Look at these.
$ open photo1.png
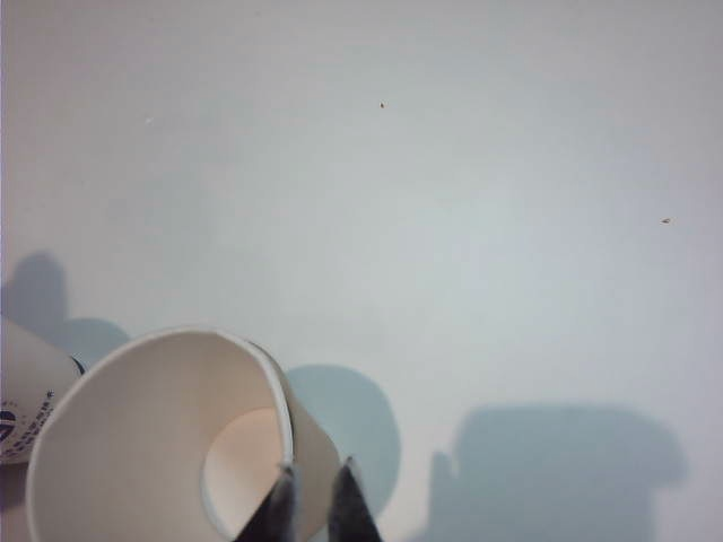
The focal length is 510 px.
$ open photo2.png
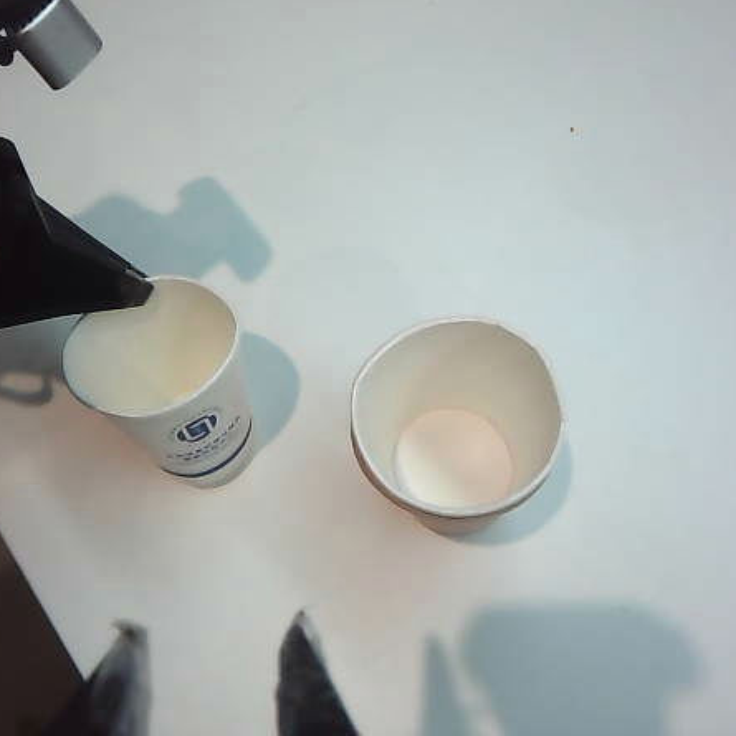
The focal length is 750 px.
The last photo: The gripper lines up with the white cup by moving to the left.
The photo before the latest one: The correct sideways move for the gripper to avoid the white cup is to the right.
